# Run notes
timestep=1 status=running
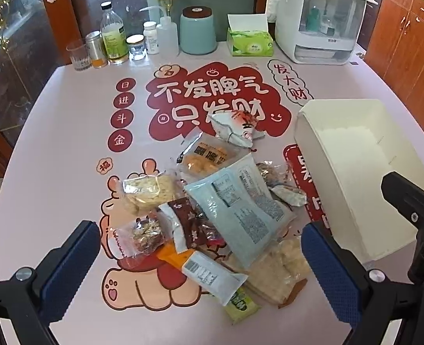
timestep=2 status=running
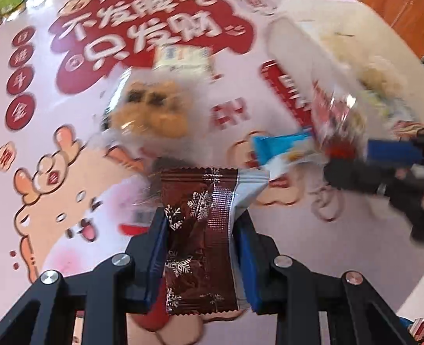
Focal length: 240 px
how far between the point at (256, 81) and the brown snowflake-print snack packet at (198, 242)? 10 in.
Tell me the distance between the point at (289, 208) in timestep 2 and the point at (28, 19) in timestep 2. 23 in.
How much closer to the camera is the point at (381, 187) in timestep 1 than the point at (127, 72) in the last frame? 4 in.
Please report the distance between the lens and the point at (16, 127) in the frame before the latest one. 37 in.
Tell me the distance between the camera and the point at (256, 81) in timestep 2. 12 in.
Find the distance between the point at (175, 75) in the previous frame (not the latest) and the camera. 24 in.
